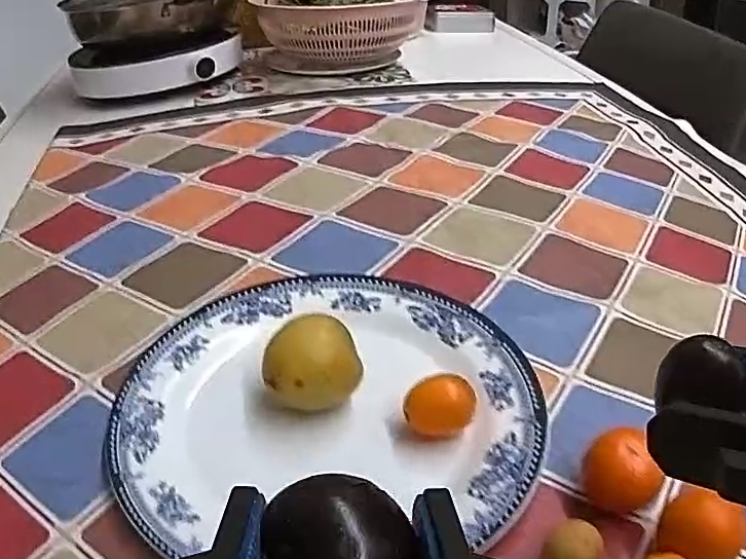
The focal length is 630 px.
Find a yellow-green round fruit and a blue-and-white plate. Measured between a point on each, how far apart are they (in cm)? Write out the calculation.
Yellow-green round fruit: pixel (308, 365), depth ≈ 30.1 cm
Blue-and-white plate: pixel (194, 430), depth ≈ 31.6 cm
Gap in the image plane ≈ 6.8 cm
Depth gap = 31.6 - 30.1 = 1.5 cm
Straight-line distance = √(gap in the image plane² + depth gap²) = √(6.8² + 1.5²) = 7.0 cm
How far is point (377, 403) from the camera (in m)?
0.328
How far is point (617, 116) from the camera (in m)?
0.689
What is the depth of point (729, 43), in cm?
66.5
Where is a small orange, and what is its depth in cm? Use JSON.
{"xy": [703, 527], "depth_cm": 22.1}
